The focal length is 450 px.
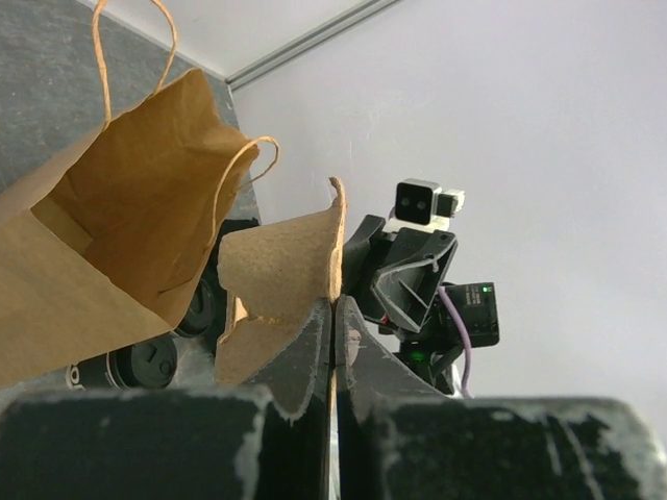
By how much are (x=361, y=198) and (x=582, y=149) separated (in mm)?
435

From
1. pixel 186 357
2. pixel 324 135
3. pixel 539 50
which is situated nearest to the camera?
pixel 186 357

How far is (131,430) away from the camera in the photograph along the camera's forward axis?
0.104 ft

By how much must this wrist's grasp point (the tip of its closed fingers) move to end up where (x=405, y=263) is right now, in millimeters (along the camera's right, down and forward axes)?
(61, -8, 228)

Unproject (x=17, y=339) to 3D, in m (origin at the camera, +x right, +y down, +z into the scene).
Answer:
(-0.256, 0.072, 0.364)

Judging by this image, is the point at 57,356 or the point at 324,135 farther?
the point at 324,135

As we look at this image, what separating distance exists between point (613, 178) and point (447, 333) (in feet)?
1.704

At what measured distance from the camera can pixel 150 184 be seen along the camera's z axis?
0.537 meters

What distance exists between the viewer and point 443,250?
15.98 inches

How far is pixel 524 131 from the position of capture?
0.845 metres

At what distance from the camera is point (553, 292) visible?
32.13 inches

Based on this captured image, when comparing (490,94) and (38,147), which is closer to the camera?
(38,147)

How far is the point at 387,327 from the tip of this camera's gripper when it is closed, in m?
0.281

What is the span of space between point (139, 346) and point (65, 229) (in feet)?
0.720

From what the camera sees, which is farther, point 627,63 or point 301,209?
point 301,209

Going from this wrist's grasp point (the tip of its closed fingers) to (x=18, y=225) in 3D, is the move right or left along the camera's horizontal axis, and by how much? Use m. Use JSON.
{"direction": "left", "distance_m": 0.189}

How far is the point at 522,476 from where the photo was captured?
0.029 metres

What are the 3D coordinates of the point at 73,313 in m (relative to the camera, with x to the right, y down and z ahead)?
(-0.188, 0.046, 0.326)

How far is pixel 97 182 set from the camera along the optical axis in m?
0.555

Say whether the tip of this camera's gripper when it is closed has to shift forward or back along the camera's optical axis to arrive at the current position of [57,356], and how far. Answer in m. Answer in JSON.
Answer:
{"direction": "forward", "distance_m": 0.219}

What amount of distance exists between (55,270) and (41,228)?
36 mm

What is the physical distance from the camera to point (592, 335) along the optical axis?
0.787 m

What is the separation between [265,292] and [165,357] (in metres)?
0.422

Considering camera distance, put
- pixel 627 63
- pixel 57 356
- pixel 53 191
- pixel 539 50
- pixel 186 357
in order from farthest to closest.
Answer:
pixel 539 50, pixel 627 63, pixel 186 357, pixel 53 191, pixel 57 356

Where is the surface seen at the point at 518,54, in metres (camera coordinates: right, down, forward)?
(0.354, -0.374, 0.853)

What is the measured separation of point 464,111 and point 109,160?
661 mm

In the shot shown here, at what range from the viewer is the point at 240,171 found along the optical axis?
47.3cm
